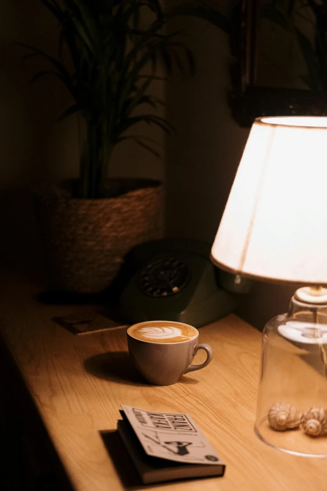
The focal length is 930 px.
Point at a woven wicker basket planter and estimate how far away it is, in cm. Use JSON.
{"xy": [96, 232], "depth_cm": 178.3}
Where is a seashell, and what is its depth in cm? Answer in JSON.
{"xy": [283, 417], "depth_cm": 126.0}
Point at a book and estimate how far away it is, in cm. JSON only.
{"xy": [167, 446], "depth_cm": 117.9}
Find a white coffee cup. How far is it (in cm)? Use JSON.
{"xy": [165, 350], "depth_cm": 137.5}
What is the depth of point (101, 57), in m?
1.772
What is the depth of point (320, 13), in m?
1.479
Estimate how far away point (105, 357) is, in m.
1.525
